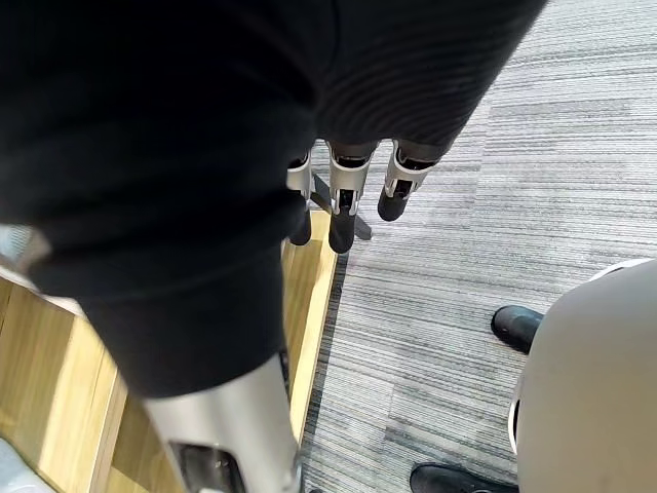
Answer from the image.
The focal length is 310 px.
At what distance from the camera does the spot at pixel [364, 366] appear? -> Approximately 591 mm.
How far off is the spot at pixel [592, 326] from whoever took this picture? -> Approximately 159 mm.
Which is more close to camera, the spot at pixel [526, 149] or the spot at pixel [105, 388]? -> The spot at pixel [105, 388].
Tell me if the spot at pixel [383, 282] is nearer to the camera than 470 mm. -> No.
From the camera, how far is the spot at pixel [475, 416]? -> Approximately 497 mm.
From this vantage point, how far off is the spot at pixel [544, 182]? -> Approximately 510 mm.
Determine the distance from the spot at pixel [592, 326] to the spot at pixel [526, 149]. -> Approximately 483 mm.
